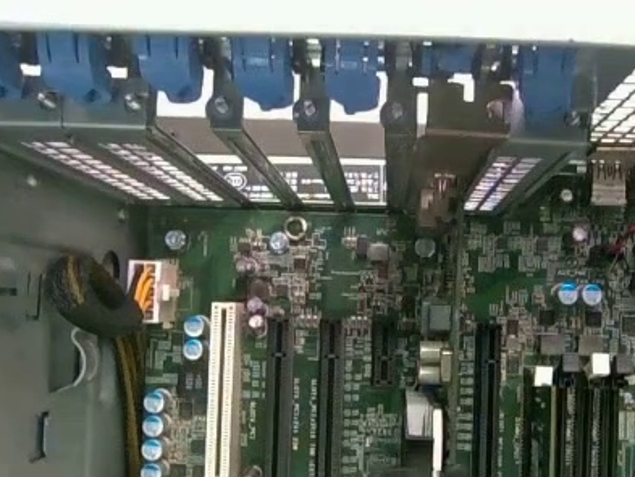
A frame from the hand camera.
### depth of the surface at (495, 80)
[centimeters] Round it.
14 cm

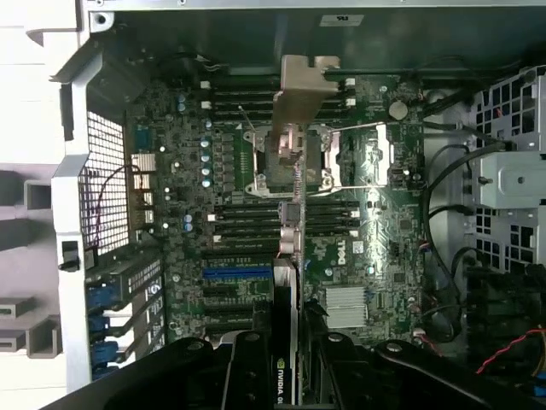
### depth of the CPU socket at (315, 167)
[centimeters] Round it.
36 cm

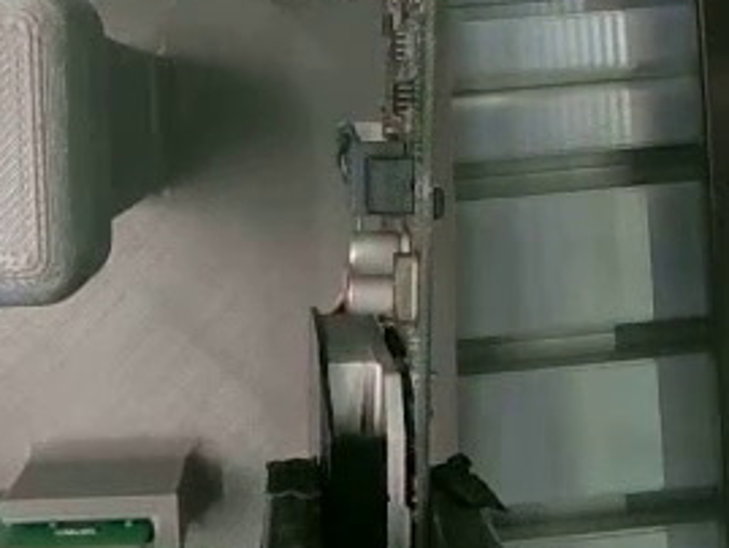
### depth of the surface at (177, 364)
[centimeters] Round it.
24 cm

